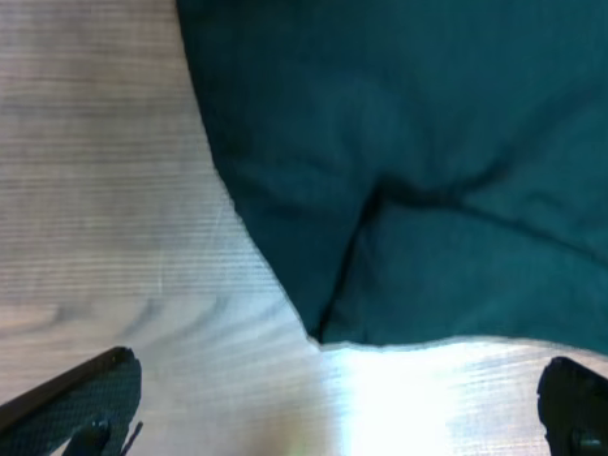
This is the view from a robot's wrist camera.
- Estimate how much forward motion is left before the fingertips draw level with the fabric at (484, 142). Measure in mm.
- 87 millimetres
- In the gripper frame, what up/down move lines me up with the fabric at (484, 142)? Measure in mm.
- up 29 millimetres
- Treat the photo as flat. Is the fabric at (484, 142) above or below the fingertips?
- above
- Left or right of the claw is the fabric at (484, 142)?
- right
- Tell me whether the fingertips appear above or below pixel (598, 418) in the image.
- above
